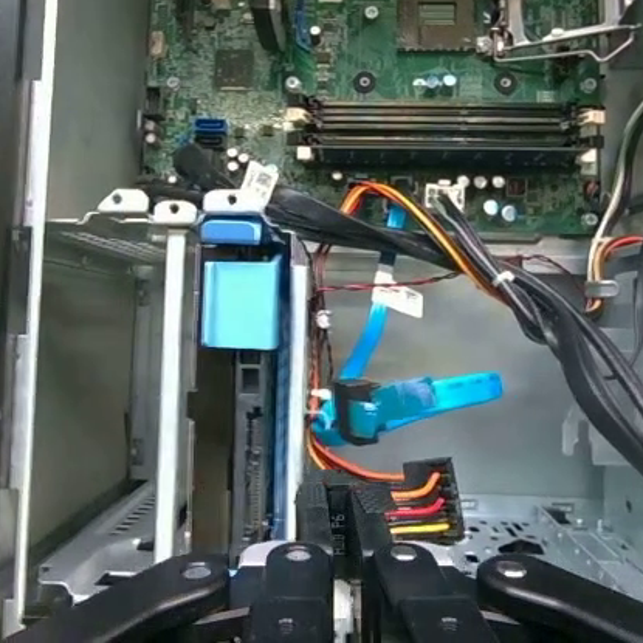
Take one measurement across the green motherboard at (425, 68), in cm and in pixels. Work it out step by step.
Actual size ≈ 24.1 cm
Edge pixels: (149, 68), (597, 68)
Size in the image = 597 − 149 = 448 px
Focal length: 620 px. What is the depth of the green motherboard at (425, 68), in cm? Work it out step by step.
Depth = focal length × actual size / size in the image = 620 × 24.1 / 448 = 33.4 cm
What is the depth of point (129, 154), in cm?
30.6
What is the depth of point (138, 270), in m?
0.34
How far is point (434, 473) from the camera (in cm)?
18.6
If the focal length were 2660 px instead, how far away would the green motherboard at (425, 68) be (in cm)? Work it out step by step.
Depth = focal length × actual size / size in the image = 2660 × 24.1 / 448 = 143.1 cm
